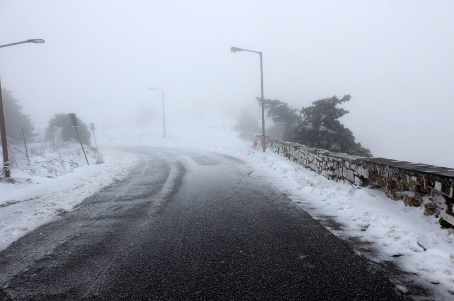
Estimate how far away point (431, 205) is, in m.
3.854
